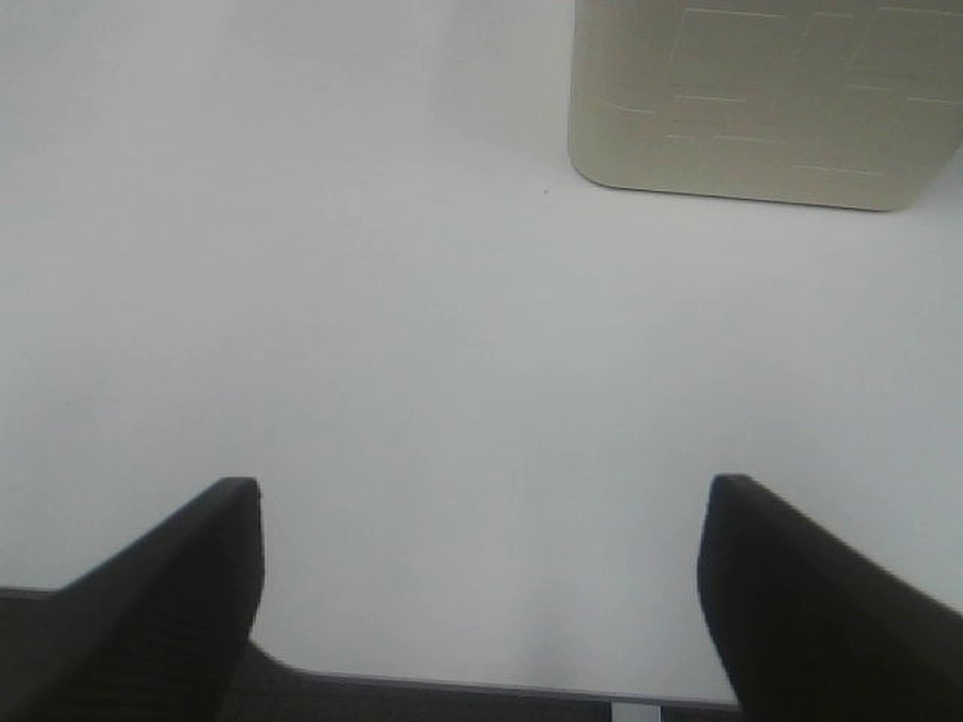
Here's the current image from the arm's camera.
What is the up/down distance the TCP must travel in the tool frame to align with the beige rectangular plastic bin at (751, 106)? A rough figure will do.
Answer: Up: 4 cm
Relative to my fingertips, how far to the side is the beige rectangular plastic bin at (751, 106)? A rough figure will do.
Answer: Right: 15 cm
